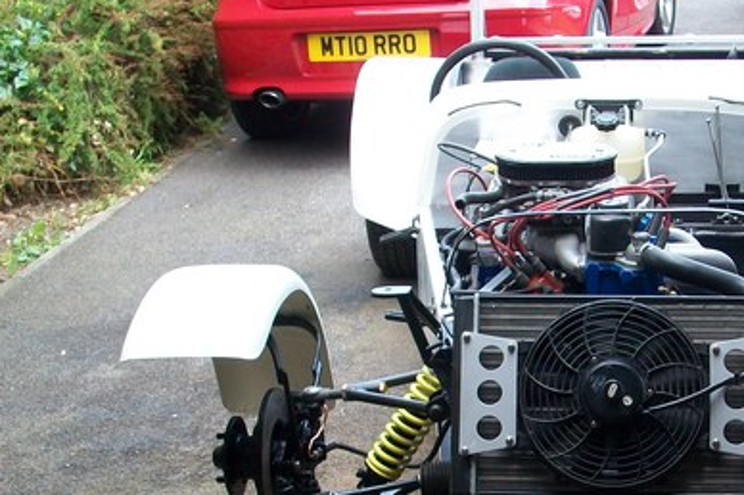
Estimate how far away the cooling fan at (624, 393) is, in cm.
237.0
